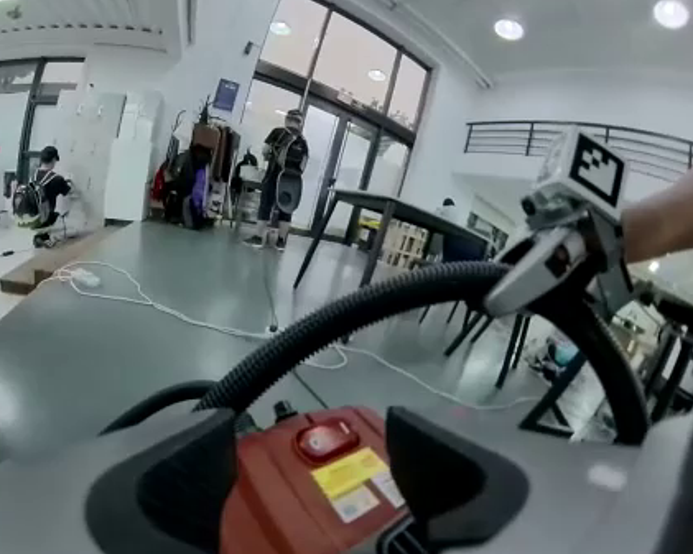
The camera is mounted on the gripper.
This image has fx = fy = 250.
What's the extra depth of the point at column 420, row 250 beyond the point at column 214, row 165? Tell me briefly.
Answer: Something like 1.30 meters.
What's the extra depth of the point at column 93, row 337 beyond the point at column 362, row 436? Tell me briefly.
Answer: Something like 0.40 meters.
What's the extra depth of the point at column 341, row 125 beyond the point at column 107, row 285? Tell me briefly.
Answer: Something like 3.26 meters.
